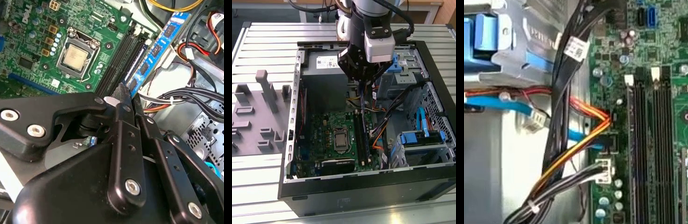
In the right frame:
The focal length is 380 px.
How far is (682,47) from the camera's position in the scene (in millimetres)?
298

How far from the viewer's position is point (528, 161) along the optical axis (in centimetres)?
33.5

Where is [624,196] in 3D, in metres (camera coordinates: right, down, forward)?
(0.040, 0.068, 0.309)

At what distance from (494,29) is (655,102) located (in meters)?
0.156

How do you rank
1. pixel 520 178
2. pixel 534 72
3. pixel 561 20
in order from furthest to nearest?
pixel 520 178
pixel 561 20
pixel 534 72

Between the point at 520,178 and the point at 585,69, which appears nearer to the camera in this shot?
the point at 585,69

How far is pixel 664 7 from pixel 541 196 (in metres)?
0.175

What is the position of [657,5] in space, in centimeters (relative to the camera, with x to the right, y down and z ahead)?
(6.7, -8.8, 30.0)

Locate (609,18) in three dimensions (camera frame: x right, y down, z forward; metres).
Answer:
(0.028, -0.077, 0.303)

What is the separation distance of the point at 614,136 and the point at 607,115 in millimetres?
18

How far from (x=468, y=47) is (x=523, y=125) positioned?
152 millimetres

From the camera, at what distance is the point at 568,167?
31.2 centimetres

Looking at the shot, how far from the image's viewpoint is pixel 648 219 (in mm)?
303

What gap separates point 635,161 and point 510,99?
0.109 m

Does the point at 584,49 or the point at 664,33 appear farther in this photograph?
the point at 664,33

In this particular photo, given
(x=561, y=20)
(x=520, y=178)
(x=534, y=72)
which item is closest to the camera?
(x=534, y=72)

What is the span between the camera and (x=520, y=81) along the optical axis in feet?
0.773

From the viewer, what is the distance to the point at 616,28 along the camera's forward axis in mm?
304

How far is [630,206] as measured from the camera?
0.291m

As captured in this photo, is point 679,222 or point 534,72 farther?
point 679,222

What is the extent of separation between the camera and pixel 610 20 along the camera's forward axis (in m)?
0.304

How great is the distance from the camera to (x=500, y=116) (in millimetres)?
340

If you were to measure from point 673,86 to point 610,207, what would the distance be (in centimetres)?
11.2
